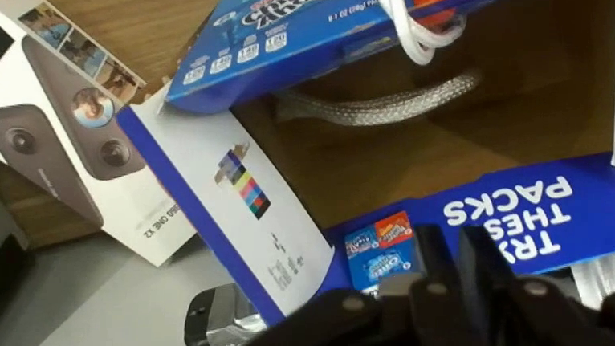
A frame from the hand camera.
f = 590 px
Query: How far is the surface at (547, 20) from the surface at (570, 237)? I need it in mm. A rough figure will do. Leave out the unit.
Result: 231
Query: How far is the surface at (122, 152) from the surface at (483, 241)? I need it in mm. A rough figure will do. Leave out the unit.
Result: 388
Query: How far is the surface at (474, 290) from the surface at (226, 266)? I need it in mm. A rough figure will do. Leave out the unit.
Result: 179
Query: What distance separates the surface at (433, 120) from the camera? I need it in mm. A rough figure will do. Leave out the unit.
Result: 506
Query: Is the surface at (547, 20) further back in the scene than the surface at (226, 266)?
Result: Yes
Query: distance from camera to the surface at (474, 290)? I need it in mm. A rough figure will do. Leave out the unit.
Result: 151
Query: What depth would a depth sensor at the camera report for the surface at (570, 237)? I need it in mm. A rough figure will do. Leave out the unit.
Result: 303
